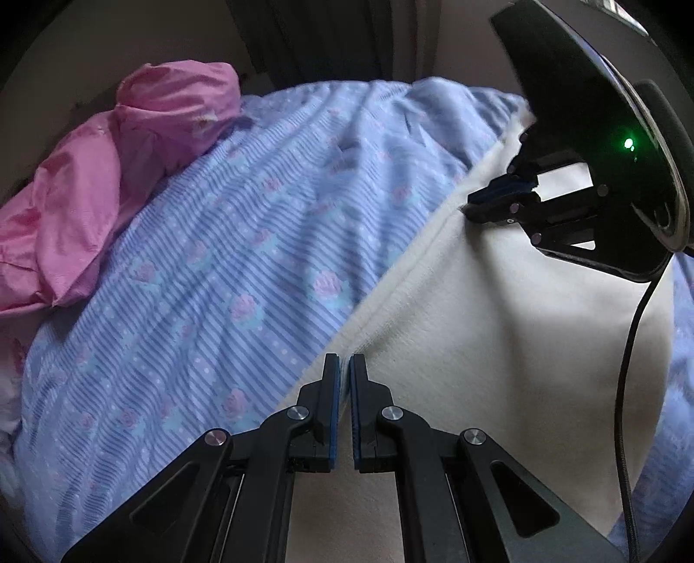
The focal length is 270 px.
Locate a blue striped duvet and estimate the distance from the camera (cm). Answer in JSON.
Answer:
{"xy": [216, 259], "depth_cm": 20.7}

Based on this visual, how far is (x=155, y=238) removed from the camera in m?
0.21

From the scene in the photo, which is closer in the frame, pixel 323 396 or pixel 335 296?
pixel 323 396

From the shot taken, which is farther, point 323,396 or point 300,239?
point 300,239

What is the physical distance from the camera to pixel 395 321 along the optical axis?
0.477 feet

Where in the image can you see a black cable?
(628, 346)

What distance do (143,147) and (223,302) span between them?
380mm

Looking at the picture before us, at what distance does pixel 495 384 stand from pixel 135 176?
55.5 centimetres

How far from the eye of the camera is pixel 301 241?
20.2 centimetres

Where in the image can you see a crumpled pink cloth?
[107, 181]

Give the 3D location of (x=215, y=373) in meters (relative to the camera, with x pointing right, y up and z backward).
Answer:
(-0.088, -0.055, -0.164)

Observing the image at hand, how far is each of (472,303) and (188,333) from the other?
0.20 m

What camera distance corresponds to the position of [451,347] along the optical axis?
0.443 ft

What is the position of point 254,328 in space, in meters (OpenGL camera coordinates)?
(-0.061, -0.024, -0.175)

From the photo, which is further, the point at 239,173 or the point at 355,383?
the point at 239,173

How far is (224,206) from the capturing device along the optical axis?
23.1 cm

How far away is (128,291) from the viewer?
0.608 feet

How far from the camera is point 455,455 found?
61 millimetres

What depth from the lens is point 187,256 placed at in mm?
208

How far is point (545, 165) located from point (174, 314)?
0.29 m
